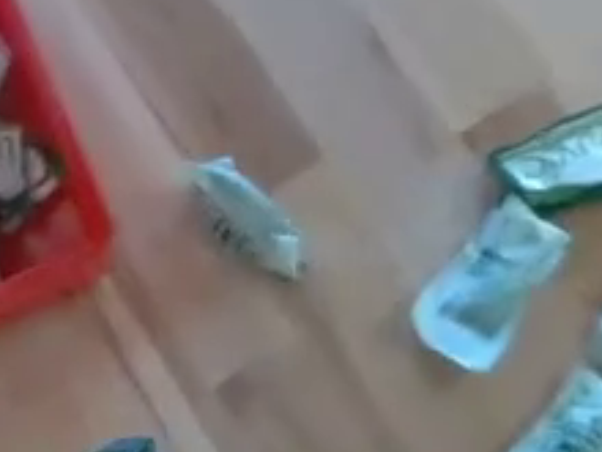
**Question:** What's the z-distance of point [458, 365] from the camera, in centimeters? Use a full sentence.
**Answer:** In this image, the depth of point [458, 365] is roughly 30 cm.

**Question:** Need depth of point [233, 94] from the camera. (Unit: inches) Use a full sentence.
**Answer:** Seen from the camera, point [233, 94] lies at a depth of 13 in.

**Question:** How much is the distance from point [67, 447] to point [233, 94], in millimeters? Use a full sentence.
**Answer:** Measured point to point, point [67, 447] and point [233, 94] are 140 mm apart.

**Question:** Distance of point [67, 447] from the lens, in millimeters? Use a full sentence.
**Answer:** The distance between the lens and point [67, 447] is 295 mm.

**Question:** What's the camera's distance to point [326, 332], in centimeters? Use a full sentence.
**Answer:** Point [326, 332] lies at roughly 30 cm from the camera.

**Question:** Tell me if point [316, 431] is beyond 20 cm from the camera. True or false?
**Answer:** true

